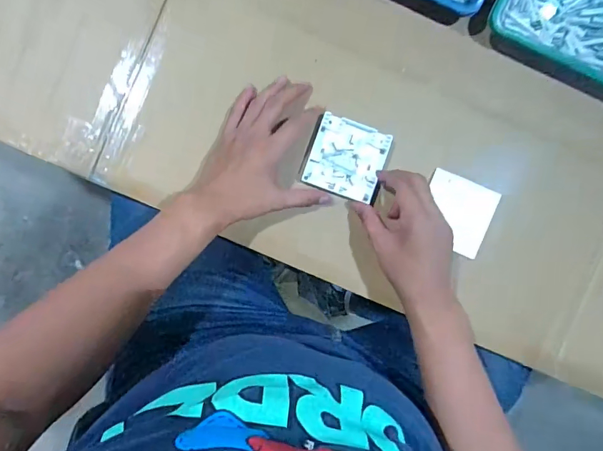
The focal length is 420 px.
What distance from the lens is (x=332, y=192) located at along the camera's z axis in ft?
1.656

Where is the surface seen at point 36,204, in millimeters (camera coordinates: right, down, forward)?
(-768, -61, 1228)

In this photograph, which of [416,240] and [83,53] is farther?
[83,53]

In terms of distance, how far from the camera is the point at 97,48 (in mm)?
508

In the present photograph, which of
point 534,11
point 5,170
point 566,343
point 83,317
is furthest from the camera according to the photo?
point 5,170

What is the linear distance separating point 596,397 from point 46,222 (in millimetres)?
1327

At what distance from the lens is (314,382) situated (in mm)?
304

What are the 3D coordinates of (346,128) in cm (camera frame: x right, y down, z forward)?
(5.3, -11.5, 50.3)

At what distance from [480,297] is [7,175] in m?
1.285

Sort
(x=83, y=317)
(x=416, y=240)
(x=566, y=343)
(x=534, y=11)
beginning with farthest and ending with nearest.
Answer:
(x=566, y=343), (x=534, y=11), (x=416, y=240), (x=83, y=317)

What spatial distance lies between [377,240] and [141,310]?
25.2 cm

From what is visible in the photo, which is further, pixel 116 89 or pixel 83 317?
pixel 116 89

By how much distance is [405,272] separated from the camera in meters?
0.449

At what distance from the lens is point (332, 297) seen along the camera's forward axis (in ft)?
3.328

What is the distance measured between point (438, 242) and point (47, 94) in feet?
1.557

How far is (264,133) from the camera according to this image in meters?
0.469

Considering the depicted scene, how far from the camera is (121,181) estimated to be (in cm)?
51.4

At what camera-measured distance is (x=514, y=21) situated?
493 millimetres

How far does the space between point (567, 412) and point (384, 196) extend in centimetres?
37.4

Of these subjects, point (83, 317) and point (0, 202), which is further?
point (0, 202)

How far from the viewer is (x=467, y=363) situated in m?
0.420

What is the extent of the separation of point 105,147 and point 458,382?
464 mm

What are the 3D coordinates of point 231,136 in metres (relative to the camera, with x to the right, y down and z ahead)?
(-0.079, -0.100, 0.479)
